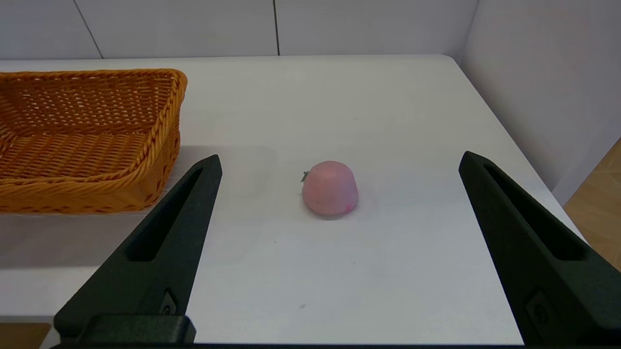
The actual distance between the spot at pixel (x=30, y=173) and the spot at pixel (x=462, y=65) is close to 749 mm.
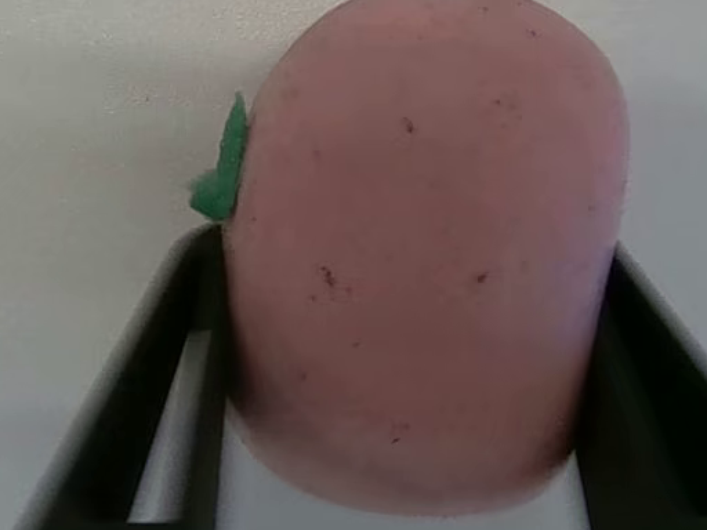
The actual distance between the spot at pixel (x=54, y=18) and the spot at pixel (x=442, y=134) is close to 75 mm.
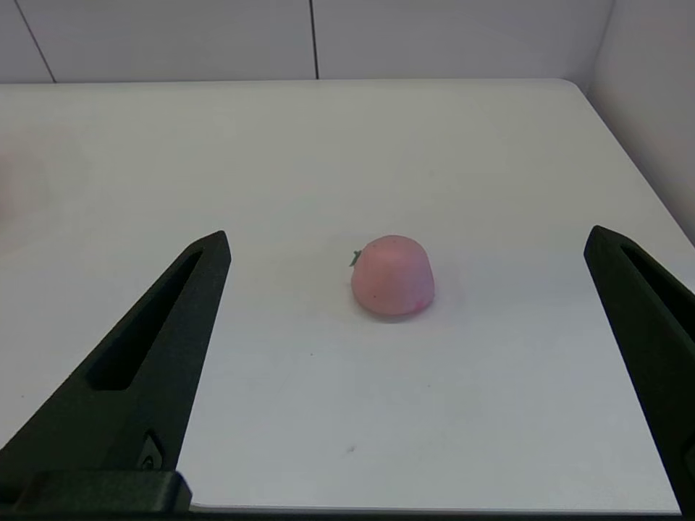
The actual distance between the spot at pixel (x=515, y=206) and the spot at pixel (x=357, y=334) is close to 203 mm.
